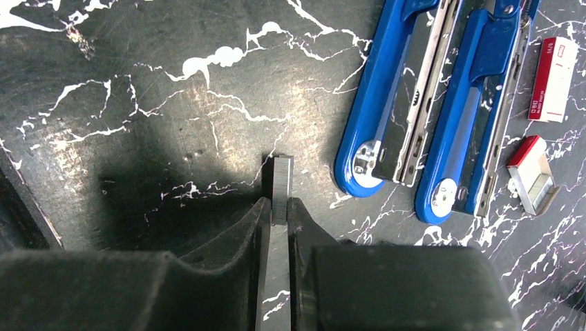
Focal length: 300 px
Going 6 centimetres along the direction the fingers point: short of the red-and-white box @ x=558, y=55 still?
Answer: yes
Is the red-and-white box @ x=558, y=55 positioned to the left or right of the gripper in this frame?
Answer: right
